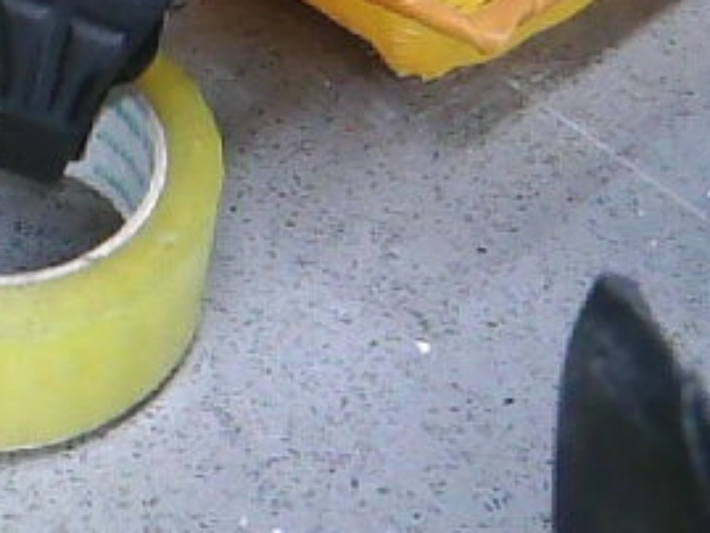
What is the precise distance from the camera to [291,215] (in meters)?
0.395

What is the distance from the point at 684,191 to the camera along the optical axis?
1.393ft

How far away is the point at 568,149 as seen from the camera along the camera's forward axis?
43.0cm

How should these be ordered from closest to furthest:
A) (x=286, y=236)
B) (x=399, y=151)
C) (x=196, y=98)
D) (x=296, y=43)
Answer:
1. (x=196, y=98)
2. (x=286, y=236)
3. (x=399, y=151)
4. (x=296, y=43)

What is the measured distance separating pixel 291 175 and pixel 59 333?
0.128m

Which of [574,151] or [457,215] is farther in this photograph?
[574,151]

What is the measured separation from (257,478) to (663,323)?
0.131 metres

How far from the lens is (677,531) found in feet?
0.310

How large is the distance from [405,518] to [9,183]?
15.6cm

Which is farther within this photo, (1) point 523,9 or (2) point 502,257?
(2) point 502,257

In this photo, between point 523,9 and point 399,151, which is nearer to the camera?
point 523,9

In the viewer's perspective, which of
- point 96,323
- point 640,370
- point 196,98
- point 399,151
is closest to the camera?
point 640,370

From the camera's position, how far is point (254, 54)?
44.1cm

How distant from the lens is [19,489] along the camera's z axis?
325 millimetres

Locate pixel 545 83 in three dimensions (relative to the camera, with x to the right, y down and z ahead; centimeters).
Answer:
(6.6, -6.4, 45.0)

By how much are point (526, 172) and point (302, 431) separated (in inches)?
4.91

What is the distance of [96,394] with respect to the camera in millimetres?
321

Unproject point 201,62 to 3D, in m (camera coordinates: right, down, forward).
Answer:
(-0.052, -0.070, 0.436)

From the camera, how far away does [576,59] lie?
0.461 metres

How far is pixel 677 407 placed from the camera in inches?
3.80

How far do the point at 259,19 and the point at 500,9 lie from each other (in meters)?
0.120

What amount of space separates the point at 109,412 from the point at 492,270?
0.125m

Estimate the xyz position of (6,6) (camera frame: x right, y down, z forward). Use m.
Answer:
(-0.075, -0.055, 0.269)
